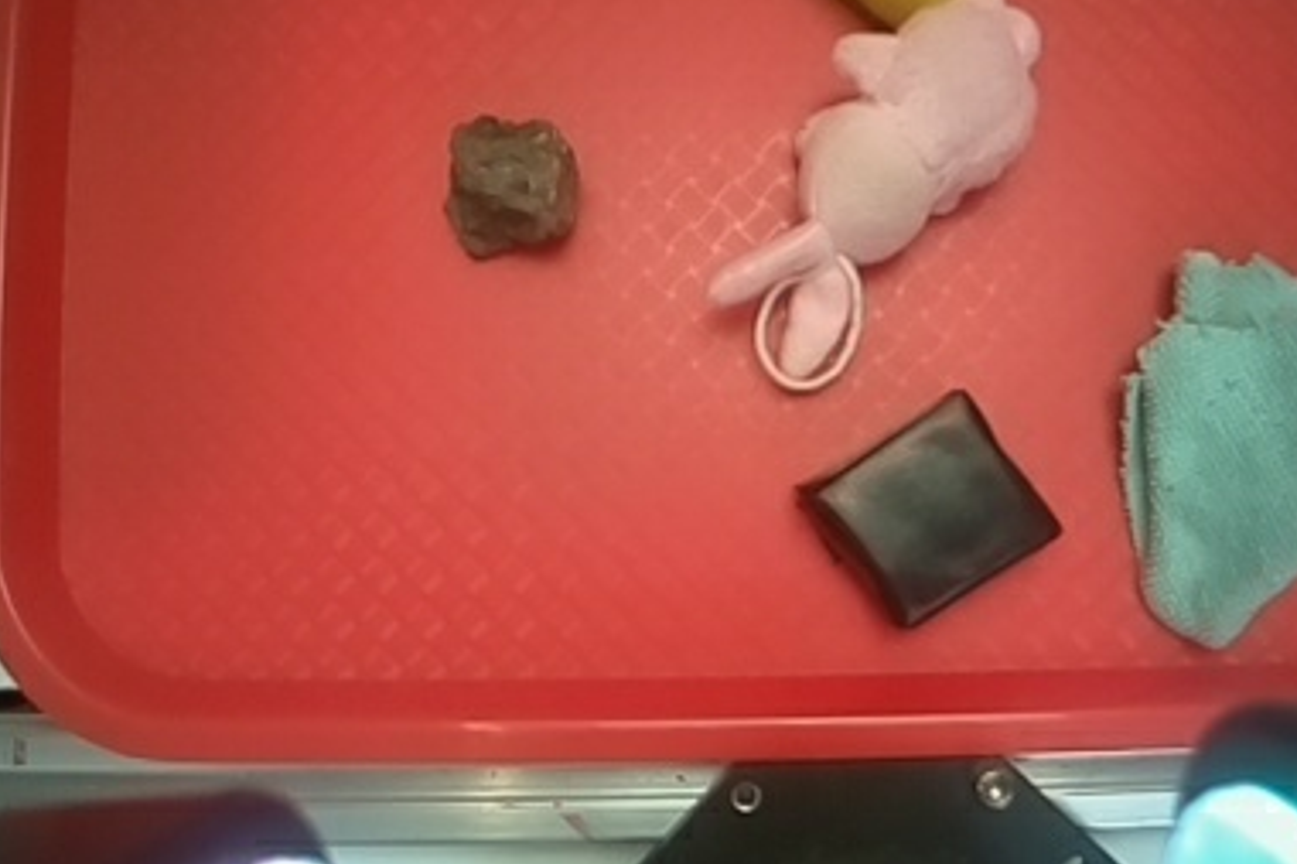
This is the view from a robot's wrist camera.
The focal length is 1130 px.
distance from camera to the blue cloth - 0.263 m
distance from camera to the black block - 0.263 m
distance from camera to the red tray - 0.283 m
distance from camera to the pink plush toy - 0.257 m
